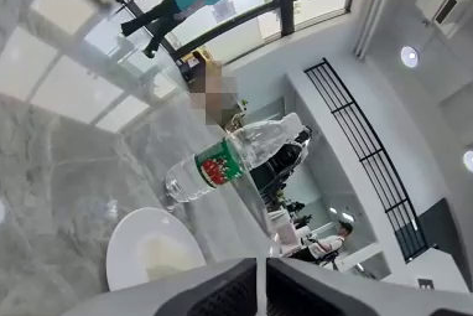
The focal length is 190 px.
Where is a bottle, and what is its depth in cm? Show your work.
Location: (251, 144)
Edge pixels: (167, 190), (299, 120)
Apparent size = sqrt((299 - 167)^2 + (190 - 120)^2) = 149 px
Actual size ≈ 24.0 cm
Depth = focal length * actual size / apparent size = 190 * 24.0 / 149 = 30.6 cm
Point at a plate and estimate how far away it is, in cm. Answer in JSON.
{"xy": [150, 245], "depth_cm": 20.7}
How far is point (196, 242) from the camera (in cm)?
29.0
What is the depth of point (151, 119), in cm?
34.6
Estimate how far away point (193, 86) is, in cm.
381.5
